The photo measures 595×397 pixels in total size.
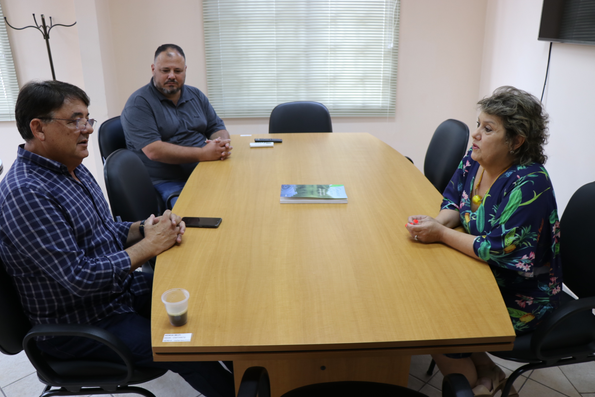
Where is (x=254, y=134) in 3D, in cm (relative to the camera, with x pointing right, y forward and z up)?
(-34, 338, 49)

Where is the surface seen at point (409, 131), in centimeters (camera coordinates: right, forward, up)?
(122, 475, 73)

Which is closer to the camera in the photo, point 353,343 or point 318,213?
point 353,343

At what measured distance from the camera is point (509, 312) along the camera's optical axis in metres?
1.51

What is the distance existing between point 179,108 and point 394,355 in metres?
2.46

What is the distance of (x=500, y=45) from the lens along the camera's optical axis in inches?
163

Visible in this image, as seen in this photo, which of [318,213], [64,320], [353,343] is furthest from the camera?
[318,213]

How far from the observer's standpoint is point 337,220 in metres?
1.75

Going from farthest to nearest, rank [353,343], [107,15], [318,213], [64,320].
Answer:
[107,15] → [318,213] → [64,320] → [353,343]

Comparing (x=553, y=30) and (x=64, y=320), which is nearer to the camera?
(x=64, y=320)

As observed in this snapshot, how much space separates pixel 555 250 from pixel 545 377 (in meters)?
0.84

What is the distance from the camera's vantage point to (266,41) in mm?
4409

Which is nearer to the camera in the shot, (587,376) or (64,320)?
(64,320)

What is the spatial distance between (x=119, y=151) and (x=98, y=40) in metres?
2.42

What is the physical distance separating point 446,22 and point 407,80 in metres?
0.67

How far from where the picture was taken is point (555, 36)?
306 centimetres

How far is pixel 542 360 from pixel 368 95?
358 cm

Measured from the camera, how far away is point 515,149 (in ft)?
5.00

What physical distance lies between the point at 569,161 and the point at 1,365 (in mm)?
3557

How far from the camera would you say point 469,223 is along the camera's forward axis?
1621 mm

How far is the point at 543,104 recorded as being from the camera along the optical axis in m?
3.28

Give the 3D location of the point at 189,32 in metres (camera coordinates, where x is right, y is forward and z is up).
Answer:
(-1.07, 4.32, 1.65)

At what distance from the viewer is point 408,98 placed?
4.64 meters
